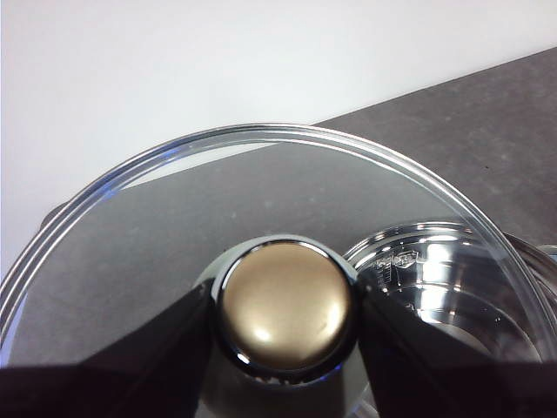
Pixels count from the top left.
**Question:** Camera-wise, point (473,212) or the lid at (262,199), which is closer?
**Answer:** point (473,212)

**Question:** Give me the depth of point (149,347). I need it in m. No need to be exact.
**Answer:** around 0.09 metres

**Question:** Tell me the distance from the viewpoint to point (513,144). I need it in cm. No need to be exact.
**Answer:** around 72 centimetres

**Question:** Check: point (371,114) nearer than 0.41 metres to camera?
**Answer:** no

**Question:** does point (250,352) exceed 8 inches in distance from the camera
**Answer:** no

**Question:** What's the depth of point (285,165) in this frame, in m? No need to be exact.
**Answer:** around 0.80 metres

